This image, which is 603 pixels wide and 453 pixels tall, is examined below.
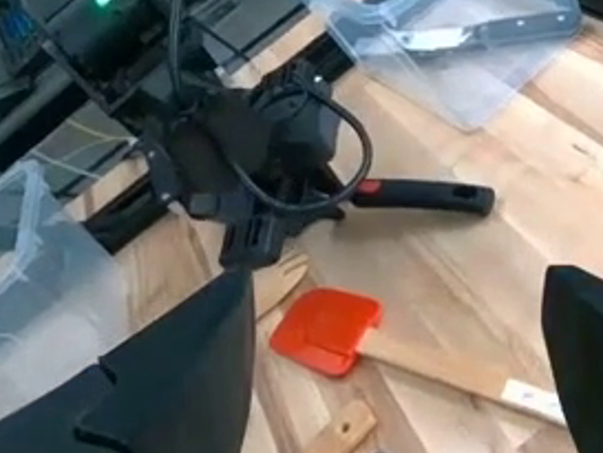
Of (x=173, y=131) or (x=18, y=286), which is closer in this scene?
(x=173, y=131)

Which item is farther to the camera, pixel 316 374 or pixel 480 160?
pixel 480 160

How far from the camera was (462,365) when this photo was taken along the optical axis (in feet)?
1.487

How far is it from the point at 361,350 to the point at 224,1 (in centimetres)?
330.5

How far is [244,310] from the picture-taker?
0.311 feet

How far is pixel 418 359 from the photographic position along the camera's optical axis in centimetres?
47.4

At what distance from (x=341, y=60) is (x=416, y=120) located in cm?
18.1

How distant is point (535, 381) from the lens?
42.2 centimetres

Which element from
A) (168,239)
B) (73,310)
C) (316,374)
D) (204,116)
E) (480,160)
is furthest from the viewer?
(168,239)

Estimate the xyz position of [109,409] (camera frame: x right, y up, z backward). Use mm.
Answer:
(-17, -16, -66)

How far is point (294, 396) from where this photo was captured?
525 millimetres

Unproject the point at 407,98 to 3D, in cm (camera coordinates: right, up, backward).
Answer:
(10.2, 12.3, -67.4)

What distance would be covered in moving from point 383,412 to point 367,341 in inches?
2.15

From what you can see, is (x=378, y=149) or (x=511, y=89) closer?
(x=511, y=89)

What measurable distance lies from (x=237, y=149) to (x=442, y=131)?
238mm

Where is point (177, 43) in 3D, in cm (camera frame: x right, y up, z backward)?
(-7.9, 11.8, -45.7)

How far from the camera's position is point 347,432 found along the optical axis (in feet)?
1.548

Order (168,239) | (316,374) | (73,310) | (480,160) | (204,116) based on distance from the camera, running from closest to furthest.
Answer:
(204,116)
(316,374)
(480,160)
(73,310)
(168,239)

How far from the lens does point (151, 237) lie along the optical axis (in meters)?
0.788

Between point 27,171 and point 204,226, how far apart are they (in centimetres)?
17.6

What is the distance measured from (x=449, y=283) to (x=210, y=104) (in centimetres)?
20.8

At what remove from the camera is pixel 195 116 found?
1.452 feet

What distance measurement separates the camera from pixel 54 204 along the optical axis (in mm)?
687
